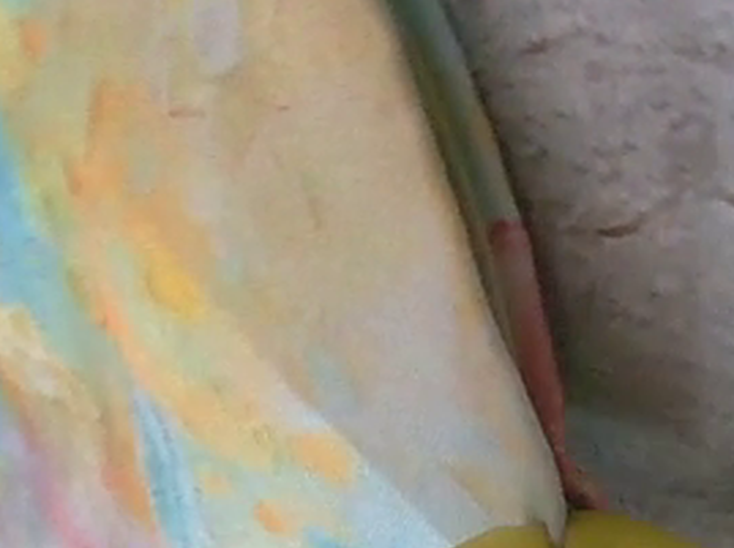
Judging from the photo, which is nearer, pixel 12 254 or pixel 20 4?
pixel 20 4

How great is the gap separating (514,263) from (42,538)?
0.129 m

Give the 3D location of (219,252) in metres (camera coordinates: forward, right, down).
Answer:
(0.117, -0.015, -0.003)

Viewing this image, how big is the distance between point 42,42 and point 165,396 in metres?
0.044

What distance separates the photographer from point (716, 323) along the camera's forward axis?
0.274ft

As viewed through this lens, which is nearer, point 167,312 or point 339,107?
point 339,107

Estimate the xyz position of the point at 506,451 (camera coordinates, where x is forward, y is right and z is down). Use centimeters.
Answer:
(9.7, 1.3, 1.6)

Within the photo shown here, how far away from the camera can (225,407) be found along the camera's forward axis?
0.127 meters

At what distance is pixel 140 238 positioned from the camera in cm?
12.6

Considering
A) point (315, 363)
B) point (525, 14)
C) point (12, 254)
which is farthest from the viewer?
point (12, 254)

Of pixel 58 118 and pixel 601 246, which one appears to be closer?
pixel 601 246

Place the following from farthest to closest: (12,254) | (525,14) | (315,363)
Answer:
(12,254) > (315,363) > (525,14)

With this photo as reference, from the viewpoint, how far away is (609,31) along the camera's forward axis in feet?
0.262

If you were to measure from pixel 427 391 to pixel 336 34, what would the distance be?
0.034m

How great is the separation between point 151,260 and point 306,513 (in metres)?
0.034

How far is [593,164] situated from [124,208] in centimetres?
6.1

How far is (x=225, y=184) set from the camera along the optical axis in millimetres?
112

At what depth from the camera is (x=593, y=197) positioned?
0.088 m

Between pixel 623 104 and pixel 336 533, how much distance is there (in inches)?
2.47

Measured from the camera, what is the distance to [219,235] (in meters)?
0.115

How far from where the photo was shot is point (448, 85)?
93 millimetres

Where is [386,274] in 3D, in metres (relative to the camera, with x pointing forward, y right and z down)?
(0.100, 0.002, 0.000)

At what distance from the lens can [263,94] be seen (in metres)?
0.103
